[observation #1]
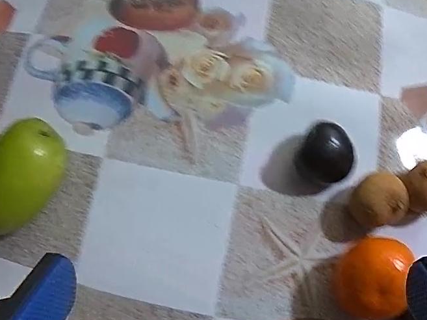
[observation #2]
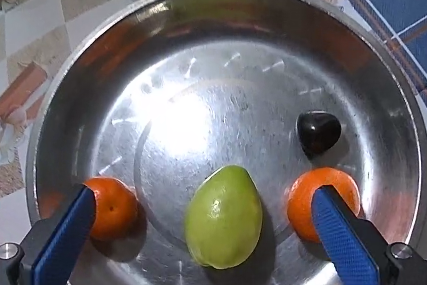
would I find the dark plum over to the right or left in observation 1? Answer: right
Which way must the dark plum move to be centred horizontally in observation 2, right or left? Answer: left
